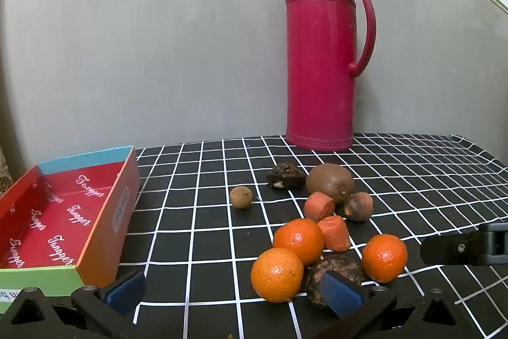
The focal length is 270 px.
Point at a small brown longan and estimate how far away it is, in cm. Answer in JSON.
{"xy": [241, 197], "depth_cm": 29.5}
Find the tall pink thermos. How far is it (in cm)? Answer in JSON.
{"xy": [323, 57], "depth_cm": 37.2}
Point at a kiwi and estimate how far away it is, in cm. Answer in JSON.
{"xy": [329, 183], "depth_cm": 27.7}
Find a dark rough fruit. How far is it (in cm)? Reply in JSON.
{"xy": [338, 263], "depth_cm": 18.3}
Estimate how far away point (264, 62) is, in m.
0.48
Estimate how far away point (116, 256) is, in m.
0.23
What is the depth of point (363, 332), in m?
0.07
